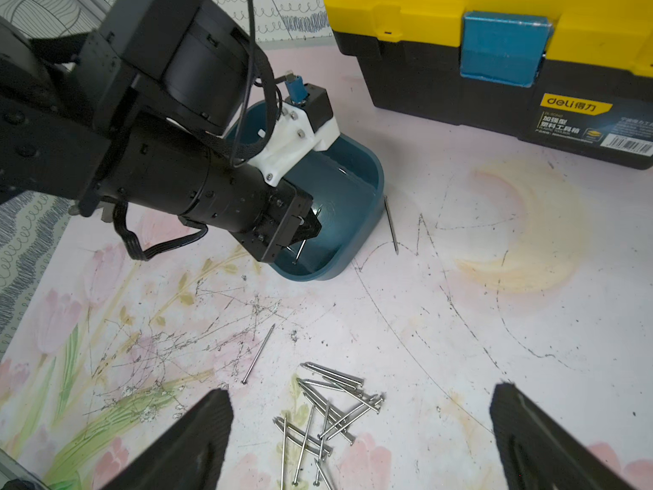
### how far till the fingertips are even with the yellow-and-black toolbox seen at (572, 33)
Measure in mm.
Around 180 mm to go.

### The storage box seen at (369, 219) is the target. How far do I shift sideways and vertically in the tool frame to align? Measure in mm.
In the tool frame, pointing the fingers straight at the storage box seen at (369, 219) calls for a shift of 9 mm right and 33 mm down.

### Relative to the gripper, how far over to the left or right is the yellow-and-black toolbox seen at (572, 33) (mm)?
It's 151 mm right.

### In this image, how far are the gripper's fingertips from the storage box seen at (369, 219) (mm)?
The fingertips are 226 mm from the storage box seen at (369, 219).

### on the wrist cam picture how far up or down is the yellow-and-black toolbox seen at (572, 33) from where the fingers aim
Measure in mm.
Target offset 119 mm up.

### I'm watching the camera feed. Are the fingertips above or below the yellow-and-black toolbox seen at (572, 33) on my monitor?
The fingertips appear below the yellow-and-black toolbox seen at (572, 33) in the photo.

